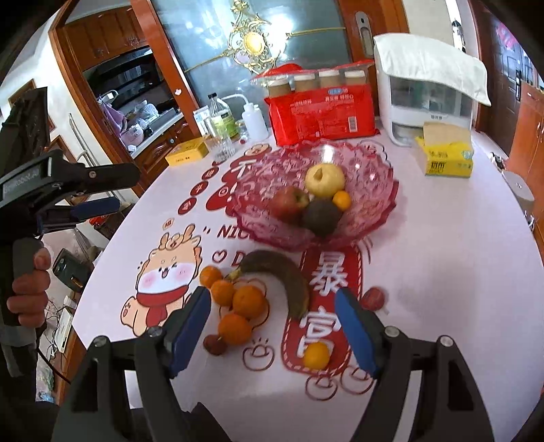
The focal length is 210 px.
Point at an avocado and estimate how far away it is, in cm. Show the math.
Location: (322, 215)
Edge pixels: (311, 231), (332, 202)
Size in the image = √((332 − 311)² + (231 − 202)²) = 36 px
True size ≈ 5.2 cm
Depth = focal length × true size ÷ size in the image = 210 × 5.2 ÷ 36 = 30.3 cm
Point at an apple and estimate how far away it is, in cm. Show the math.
Location: (289, 201)
Edge pixels: (280, 220), (296, 187)
Size in the image = √((296 − 280)² + (220 − 187)²) = 37 px
True size ≈ 6.0 cm
Depth = focal length × true size ÷ size in the image = 210 × 6.0 ÷ 37 = 34.1 cm
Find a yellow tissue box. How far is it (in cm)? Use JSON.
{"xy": [193, 149], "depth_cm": 64.8}
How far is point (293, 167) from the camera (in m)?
0.41
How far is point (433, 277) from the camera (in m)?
0.23
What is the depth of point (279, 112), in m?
0.46
